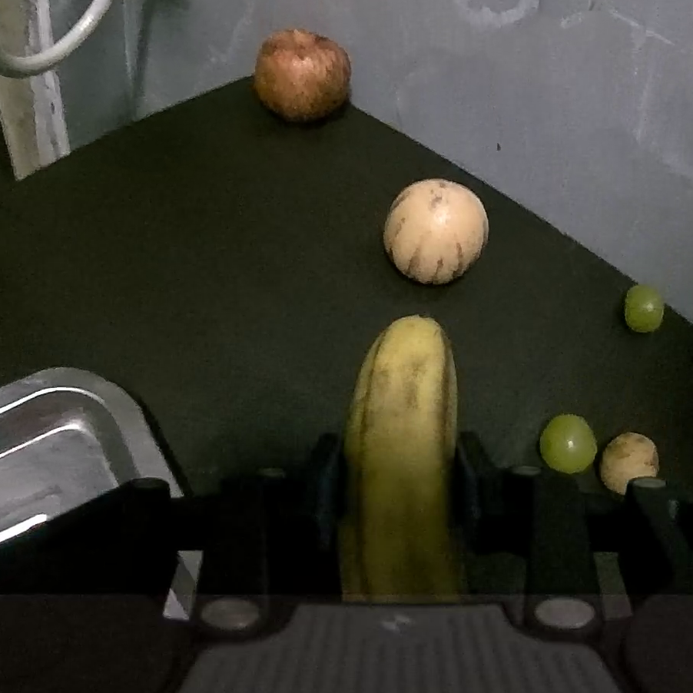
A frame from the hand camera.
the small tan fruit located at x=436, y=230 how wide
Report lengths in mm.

48 millimeters

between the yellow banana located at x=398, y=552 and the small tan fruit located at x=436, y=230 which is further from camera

the small tan fruit

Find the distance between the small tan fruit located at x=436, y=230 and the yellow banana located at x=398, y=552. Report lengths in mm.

171 millimeters

